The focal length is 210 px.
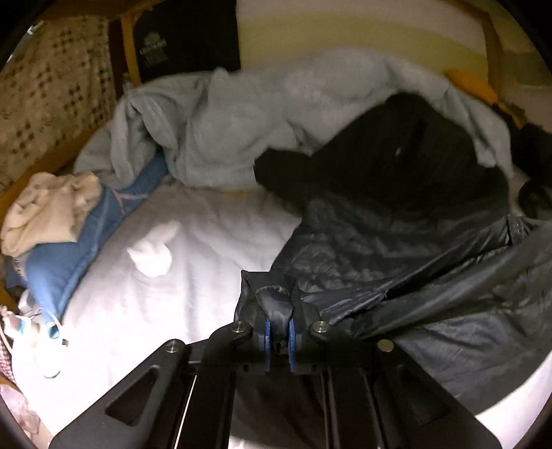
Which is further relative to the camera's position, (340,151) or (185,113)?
(185,113)

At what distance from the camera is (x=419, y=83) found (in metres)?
0.411

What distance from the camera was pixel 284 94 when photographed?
46.2 centimetres

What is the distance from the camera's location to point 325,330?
7.7cm

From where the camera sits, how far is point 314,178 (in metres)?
0.312

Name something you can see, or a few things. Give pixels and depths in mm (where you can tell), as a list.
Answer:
- dark puffer jacket (397, 263)
- white bed (193, 249): 304 mm

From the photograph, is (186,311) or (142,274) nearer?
(186,311)

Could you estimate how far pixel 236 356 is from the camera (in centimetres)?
6.8

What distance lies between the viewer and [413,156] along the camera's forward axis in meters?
0.348

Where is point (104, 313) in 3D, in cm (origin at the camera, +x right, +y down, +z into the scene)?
(-24.8, 12.0, 21.5)

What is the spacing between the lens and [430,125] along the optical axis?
33.0 centimetres

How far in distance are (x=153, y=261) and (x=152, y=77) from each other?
95.6 centimetres

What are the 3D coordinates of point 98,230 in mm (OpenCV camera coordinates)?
(-369, 1, 331)

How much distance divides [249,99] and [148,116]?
266 mm

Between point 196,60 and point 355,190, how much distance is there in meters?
0.899

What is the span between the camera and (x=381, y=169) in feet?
1.211

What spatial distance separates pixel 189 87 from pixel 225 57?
1.271 feet
